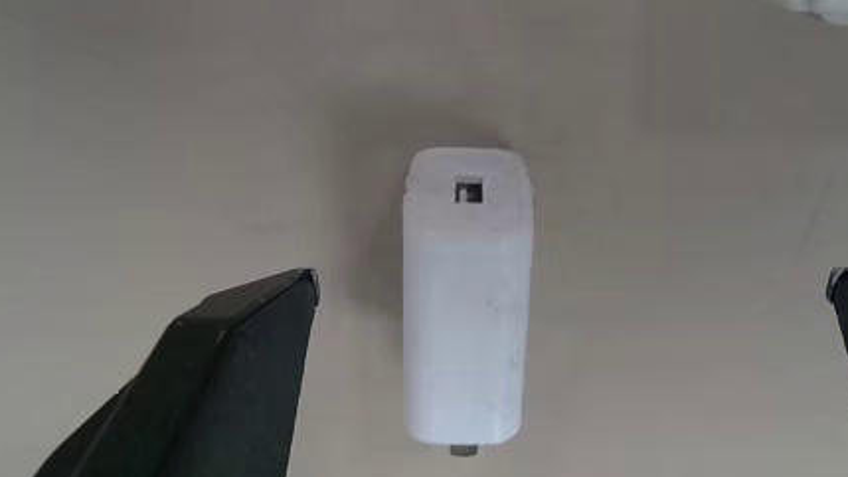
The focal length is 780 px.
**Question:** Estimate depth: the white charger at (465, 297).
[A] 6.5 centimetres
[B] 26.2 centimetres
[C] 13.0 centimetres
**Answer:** C

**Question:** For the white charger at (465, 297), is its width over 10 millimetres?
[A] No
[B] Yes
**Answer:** B

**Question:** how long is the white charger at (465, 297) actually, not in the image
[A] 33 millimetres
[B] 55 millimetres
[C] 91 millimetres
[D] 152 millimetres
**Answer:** B

